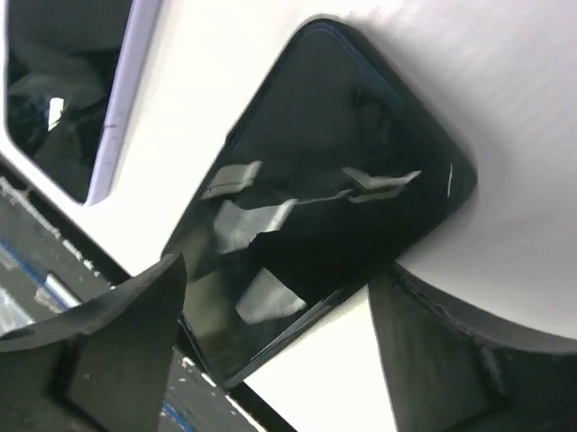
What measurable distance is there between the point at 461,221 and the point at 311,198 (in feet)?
0.167

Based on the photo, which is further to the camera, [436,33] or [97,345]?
[436,33]

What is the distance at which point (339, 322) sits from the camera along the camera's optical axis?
17.2cm

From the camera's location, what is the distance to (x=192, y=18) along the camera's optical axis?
0.485ft

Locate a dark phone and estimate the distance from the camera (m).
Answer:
(323, 181), 0.135 m

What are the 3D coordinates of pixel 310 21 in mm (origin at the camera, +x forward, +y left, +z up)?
(128, -7, 64)

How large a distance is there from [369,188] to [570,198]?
57 millimetres

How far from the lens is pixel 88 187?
0.665 feet

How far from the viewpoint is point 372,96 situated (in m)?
0.118

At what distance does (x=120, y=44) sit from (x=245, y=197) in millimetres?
82

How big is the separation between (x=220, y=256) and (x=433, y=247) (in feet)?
0.292

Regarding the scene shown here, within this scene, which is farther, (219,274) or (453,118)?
(219,274)

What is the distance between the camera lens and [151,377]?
4.30 inches

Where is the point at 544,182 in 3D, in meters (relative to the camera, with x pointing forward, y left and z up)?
(0.116, -0.075, 0.010)

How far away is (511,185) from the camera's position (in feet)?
0.394

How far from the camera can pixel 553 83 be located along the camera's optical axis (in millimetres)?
106

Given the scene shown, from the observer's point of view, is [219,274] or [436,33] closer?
[436,33]

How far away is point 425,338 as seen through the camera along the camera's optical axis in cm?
9.0
